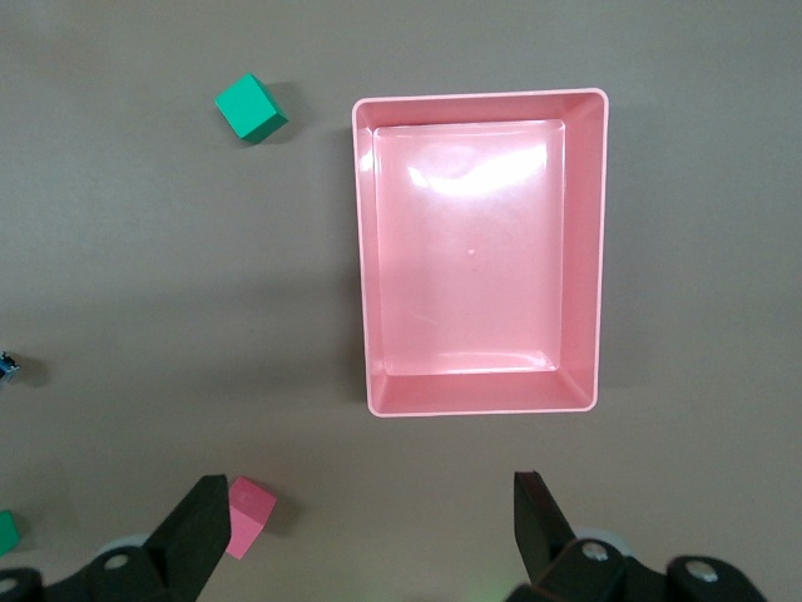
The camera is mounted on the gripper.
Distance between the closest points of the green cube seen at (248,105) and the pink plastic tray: 86 millimeters
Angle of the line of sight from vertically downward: 12 degrees
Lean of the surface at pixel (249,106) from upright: 89 degrees
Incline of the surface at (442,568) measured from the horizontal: 0 degrees
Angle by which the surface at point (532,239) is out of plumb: 89 degrees
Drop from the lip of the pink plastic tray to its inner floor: 93 millimeters
